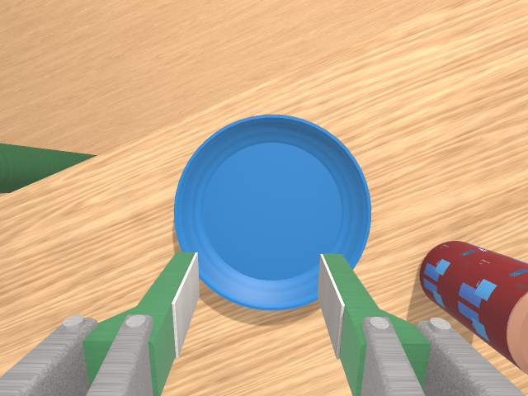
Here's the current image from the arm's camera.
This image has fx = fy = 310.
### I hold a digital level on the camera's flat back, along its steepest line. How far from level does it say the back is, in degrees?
4

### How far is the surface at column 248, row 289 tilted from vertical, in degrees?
56

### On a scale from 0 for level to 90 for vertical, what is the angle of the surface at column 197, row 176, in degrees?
34

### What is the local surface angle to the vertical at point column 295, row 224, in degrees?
90

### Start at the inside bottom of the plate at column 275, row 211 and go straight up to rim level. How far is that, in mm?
15

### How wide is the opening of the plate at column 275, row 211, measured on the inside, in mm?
175

